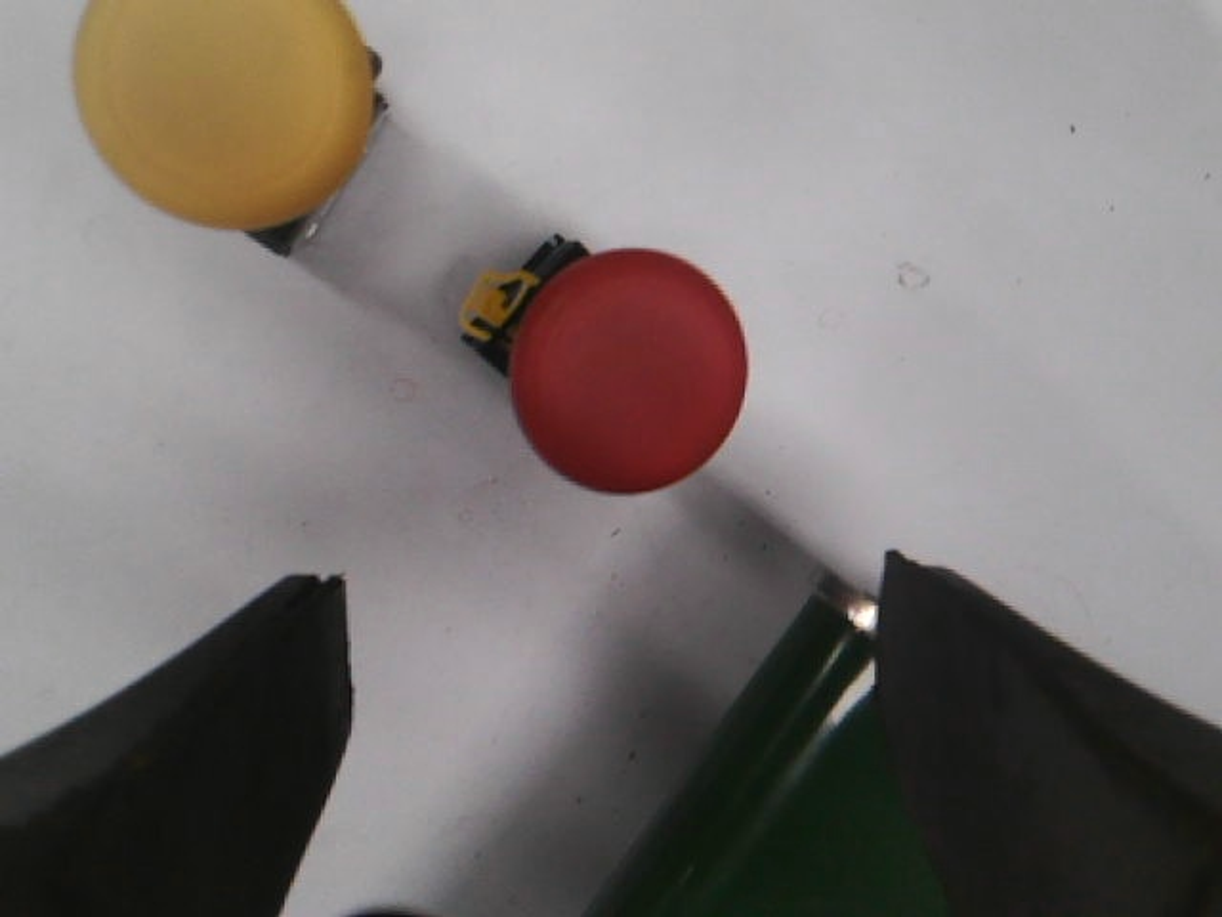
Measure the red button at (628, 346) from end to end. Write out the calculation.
Actual size ≈ 3.8 cm
Edge pixels: (628, 251), (628, 491)
Apparent size = 491 - 251 = 240 px
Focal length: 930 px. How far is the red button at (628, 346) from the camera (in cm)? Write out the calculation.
Distance from the camera = focal length · actual size / apparent size = 930 · 3.8 / 240 = 14.7 cm
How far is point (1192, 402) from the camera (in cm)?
25.9
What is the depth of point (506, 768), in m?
0.230
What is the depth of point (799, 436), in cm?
23.5
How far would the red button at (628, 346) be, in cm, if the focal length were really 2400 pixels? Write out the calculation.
Distance from the camera = focal length · actual size / apparent size = 2400 · 3.8 / 240 = 38.0 cm
